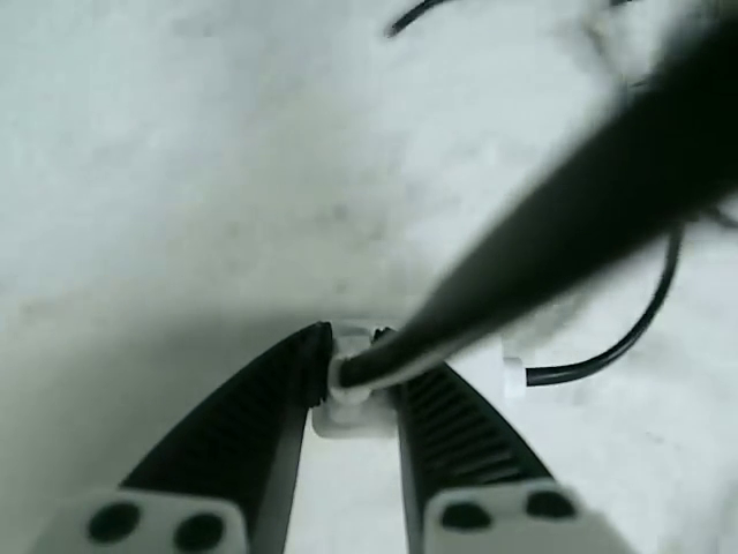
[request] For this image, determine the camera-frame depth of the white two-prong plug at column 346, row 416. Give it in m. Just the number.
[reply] 0.126
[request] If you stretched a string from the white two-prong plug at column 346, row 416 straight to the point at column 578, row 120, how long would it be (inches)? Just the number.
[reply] 4.9
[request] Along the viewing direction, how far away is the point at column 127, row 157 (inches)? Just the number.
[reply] 6.2
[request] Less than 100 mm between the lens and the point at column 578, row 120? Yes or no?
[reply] No
